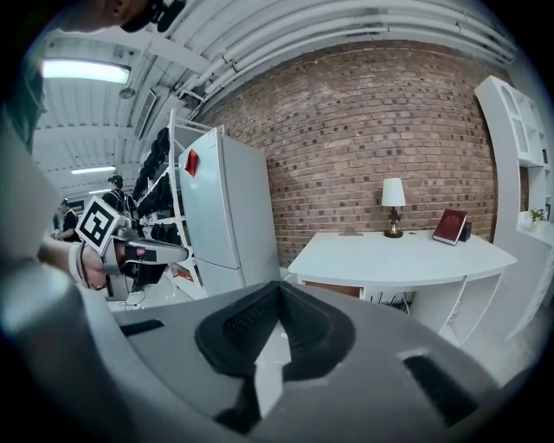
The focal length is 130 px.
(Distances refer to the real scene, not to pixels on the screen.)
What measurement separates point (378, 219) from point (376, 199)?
15.0 centimetres

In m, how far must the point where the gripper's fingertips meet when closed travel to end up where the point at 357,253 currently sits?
0.687

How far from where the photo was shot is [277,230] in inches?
49.63

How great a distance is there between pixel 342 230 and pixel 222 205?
34.95 inches

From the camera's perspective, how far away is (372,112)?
0.688 metres

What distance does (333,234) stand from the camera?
0.969 m

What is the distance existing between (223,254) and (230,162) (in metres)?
0.571

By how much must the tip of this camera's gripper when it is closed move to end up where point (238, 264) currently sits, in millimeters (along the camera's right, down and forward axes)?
(-235, 237, 649)

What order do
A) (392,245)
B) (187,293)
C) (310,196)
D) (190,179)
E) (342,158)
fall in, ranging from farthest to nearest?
1. (187,293)
2. (310,196)
3. (342,158)
4. (190,179)
5. (392,245)

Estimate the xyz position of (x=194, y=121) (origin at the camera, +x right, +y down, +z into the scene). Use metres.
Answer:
(-1.375, -1.574, 1.641)

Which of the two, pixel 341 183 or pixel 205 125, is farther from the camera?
pixel 205 125

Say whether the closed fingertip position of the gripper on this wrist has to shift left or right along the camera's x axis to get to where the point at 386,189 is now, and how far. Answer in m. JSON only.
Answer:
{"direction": "right", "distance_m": 0.696}

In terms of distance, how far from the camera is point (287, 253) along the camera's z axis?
1.250 meters

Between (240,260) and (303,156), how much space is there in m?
0.926

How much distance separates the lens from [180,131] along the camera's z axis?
3.004 feet

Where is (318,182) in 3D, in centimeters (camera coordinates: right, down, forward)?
(32.8, -27.3, 99.9)

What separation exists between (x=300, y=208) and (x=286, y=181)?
0.271m

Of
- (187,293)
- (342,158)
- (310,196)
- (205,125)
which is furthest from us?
(205,125)

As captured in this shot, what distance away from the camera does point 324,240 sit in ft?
2.893

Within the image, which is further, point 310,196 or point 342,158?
point 310,196

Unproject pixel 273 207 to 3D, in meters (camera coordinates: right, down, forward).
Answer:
(-0.038, -0.095, 1.235)

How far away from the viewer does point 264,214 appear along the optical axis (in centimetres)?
105.6

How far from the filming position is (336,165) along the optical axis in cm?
91.2

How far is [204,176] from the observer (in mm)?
708

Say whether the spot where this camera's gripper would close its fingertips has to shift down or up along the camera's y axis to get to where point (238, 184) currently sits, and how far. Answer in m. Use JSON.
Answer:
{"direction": "up", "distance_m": 0.259}

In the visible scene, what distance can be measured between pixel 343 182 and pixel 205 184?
3.126 ft

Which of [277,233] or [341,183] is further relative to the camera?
[277,233]
